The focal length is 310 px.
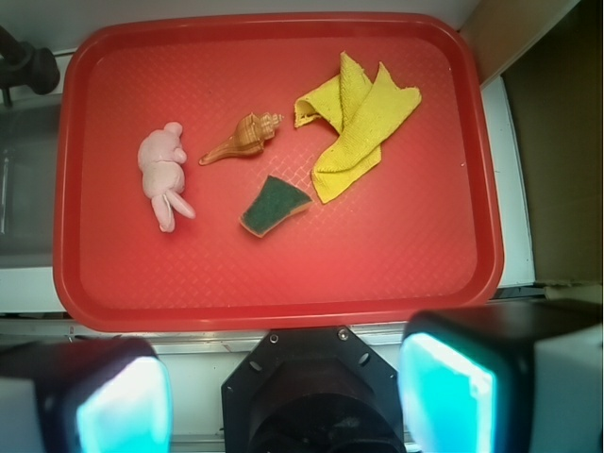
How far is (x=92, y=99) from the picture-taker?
11.75 inches

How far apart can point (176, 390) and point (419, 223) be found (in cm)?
27.4

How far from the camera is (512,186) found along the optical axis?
0.306 metres

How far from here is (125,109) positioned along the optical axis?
29.8cm

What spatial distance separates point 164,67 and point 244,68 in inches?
3.17

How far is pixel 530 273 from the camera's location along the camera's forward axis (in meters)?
0.299

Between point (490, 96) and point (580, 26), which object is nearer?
point (580, 26)

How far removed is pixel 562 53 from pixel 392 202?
0.196 m

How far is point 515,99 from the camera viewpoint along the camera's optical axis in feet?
0.997

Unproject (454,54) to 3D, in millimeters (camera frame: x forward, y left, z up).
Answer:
(306, -173, 183)

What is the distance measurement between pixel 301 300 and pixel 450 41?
0.303 m

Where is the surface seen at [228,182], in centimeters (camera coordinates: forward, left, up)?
(29.4, 5.5, 4.6)

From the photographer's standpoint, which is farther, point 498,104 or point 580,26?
point 498,104

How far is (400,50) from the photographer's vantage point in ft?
1.018

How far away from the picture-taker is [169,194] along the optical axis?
0.255 m

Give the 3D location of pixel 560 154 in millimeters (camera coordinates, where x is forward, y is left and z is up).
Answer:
(259, -247, 69)

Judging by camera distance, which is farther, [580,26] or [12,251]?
[12,251]

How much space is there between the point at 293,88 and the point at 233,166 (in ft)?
0.321

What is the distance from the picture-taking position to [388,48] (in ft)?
1.018

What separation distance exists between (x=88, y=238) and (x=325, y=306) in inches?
9.08

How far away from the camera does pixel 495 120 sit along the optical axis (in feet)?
1.023
